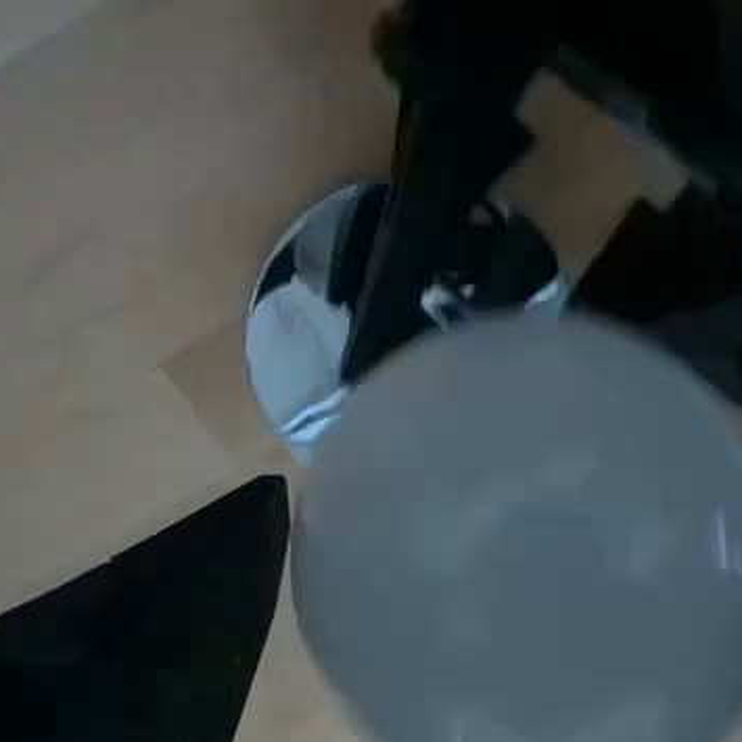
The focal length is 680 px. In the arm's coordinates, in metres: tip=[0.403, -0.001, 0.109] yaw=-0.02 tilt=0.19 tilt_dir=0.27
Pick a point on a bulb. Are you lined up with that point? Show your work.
Bulb: at (542, 557)
Where the gripper would land: (492, 495)
Offset right in the image ≈ -0.002 m
Offset up in the image ≈ 0.008 m (measured parallel to the ground, though from here the point appears below the landing spot)
Image right, in the arm's axes = (cos(yaw), sin(yaw)) = (cos(-0.02), sin(-0.02)) = (1.000, -0.020)
Image up, in the arm's axes = (-sin(yaw), cos(yaw)) = (0.020, 1.000)
Move = offset right × image right + offset up × image up = -0.002 × (1.000, -0.020) + 0.008 × (0.020, 1.000) = (-0.002, 0.008) m
Goal = tip + move = (0.403, -0.001) + (-0.002, 0.008) = (0.401, 0.007) m
Length of the move = √((-0.002)² + 0.008²) = 0.008 m
Lined up (within 0.02 m)? 0.008 < 0.02, so yes
